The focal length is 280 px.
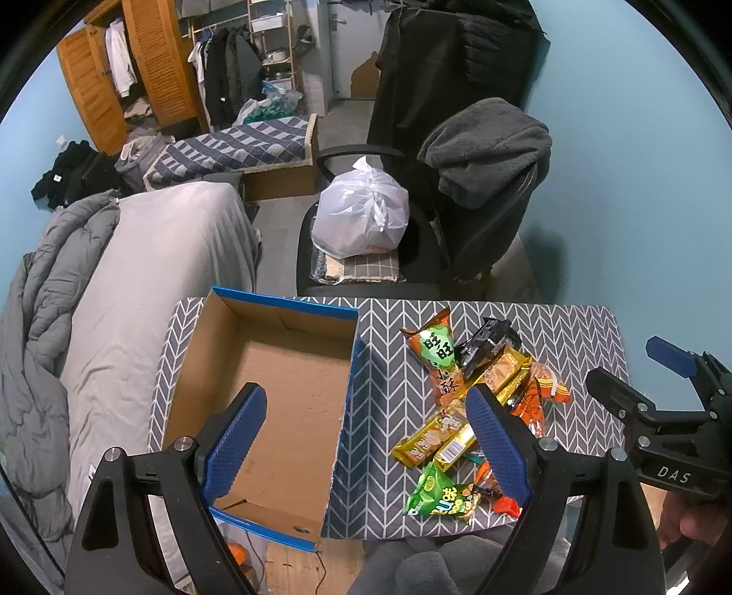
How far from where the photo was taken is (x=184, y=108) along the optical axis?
1.430 meters

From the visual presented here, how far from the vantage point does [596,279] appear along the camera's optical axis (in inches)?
21.48

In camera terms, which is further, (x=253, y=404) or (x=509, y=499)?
(x=509, y=499)

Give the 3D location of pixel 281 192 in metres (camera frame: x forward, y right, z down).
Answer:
(1.560, -0.507, -0.711)

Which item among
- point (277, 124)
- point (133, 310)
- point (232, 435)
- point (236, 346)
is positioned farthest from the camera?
point (277, 124)

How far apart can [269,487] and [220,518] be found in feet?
0.365

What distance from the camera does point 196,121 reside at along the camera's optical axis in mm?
1575

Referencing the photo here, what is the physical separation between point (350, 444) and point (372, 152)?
2.720 ft

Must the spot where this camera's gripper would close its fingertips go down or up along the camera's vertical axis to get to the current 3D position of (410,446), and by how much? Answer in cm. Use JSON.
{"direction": "down", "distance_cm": 15.3}

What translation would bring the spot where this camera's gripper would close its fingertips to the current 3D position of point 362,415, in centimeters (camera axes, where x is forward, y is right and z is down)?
(27.6, -0.3, 12.7)

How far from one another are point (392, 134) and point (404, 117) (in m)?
0.091

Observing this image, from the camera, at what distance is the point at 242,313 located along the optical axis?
432 mm

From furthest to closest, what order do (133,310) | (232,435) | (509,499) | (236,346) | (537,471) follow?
(133,310)
(236,346)
(509,499)
(232,435)
(537,471)

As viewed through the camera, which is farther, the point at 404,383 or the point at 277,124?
the point at 277,124

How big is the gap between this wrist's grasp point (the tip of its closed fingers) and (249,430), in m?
0.058

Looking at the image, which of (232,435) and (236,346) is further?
(236,346)

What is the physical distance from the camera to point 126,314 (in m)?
0.746

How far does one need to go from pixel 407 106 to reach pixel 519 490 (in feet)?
3.619

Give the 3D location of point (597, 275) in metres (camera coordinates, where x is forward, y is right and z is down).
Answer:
(0.537, 0.601, -0.088)

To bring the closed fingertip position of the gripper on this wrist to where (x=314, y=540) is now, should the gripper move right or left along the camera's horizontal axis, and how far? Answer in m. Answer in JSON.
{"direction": "left", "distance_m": 0.060}

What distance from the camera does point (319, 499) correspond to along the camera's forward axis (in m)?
0.344

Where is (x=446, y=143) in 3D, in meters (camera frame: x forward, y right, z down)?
(0.517, 0.179, -0.361)

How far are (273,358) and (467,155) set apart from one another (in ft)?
1.735

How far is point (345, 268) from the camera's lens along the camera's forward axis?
0.737m

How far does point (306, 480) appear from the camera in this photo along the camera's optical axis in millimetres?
357

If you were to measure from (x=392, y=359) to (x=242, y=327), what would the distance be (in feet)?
0.859

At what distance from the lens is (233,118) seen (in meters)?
1.579
